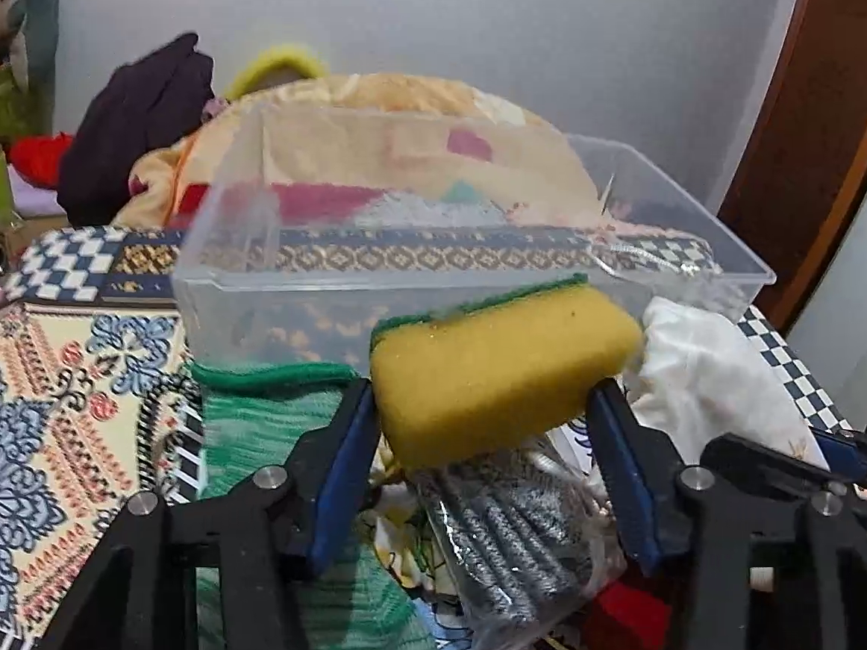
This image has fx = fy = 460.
Relative to where the yellow sponge is in the frame, is the green knitted glove up or down?
Down

Is the yellow sponge broader than 80 mm? Yes or no?
No

